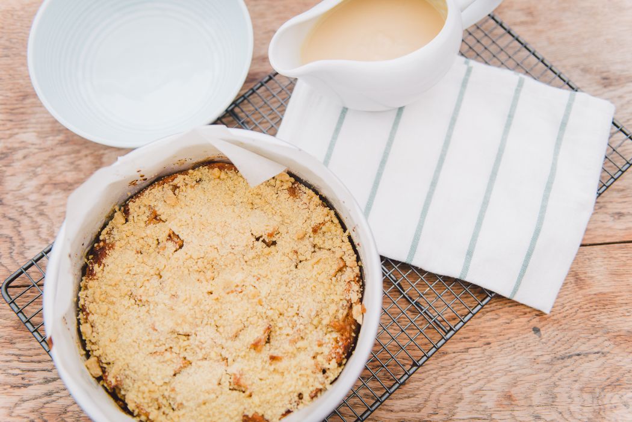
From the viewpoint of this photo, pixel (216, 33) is 53.9 centimetres away.
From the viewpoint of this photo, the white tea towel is 51.4 centimetres away.
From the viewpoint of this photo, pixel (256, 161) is 46.0 centimetres away.
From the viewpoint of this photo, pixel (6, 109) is 54.1 centimetres away.
